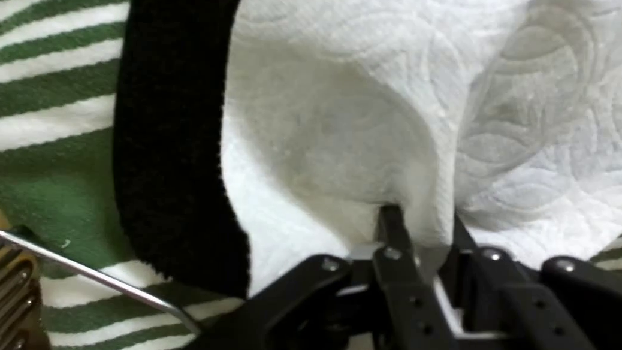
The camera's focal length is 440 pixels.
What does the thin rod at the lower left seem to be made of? Shiny metal
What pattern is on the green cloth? Stripes
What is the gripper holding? It is pinching a white paper towel.
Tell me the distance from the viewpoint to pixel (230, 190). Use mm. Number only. 157
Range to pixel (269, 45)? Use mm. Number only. 135
